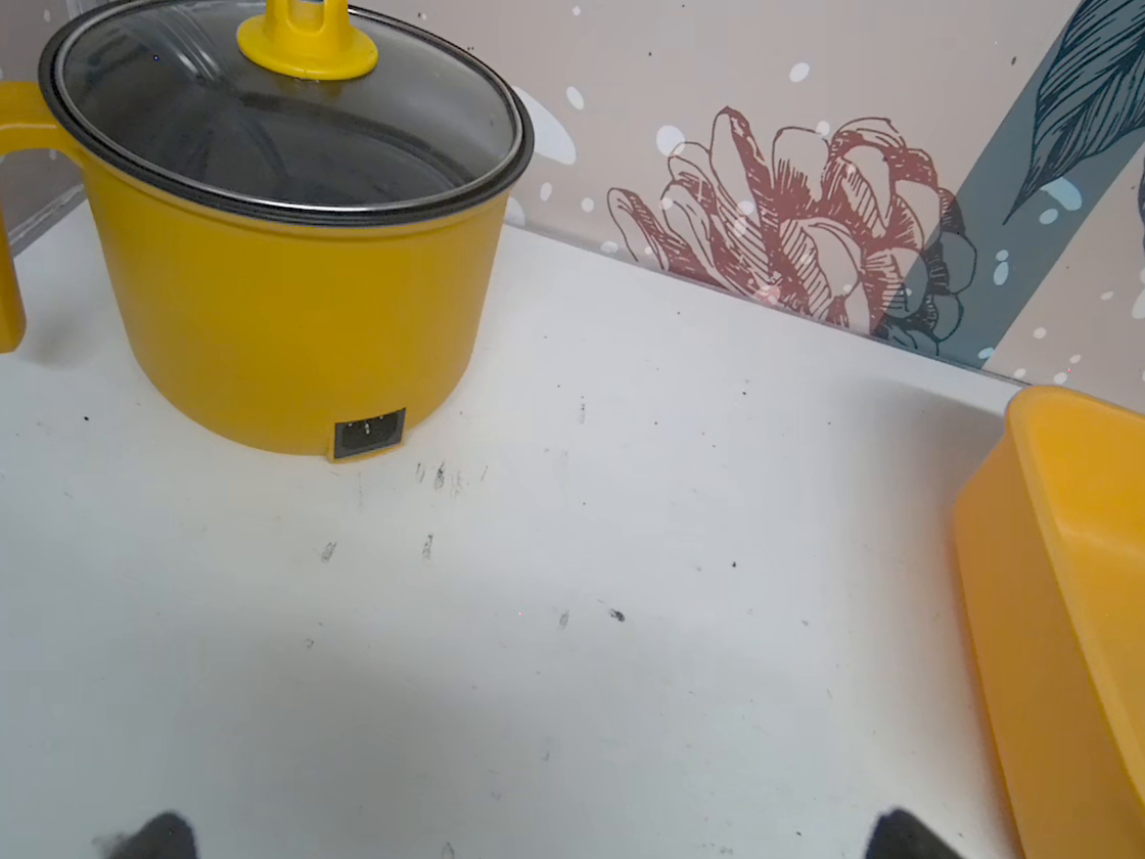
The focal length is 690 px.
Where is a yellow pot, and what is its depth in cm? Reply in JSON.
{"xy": [296, 204], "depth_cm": 21.2}
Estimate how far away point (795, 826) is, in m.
0.247
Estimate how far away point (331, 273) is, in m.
0.230
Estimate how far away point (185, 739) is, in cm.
22.2
